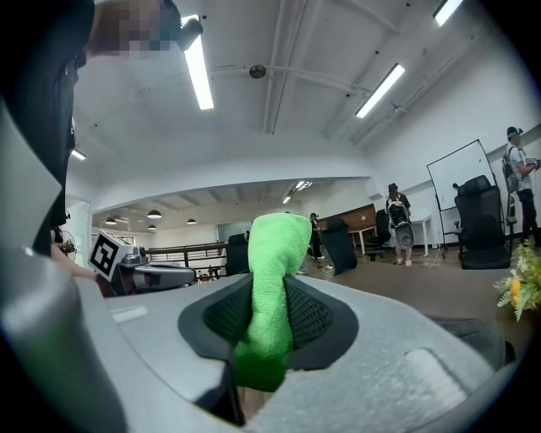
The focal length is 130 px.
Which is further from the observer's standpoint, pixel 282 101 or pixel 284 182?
pixel 284 182

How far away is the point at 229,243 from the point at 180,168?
189.3 cm

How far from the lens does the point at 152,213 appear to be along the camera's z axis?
3.543m

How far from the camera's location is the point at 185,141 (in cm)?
239.3

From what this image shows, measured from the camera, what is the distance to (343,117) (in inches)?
90.31

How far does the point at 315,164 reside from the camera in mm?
2736

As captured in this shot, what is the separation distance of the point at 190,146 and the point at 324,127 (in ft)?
10.516

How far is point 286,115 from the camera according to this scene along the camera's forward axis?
88.63 inches

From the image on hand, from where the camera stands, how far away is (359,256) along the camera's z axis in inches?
120.43

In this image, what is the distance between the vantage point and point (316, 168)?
2.717 metres

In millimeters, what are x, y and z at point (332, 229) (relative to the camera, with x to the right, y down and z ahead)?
(689, 206, 1357)

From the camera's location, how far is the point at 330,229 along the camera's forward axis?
134.3cm

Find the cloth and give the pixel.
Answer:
(275, 287)

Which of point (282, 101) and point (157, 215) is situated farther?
point (157, 215)

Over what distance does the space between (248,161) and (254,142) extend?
52.4 centimetres

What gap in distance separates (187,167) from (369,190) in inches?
181.63

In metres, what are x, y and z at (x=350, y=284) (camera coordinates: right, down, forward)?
(0.390, 0.363, 0.524)

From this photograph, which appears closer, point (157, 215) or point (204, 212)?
point (157, 215)
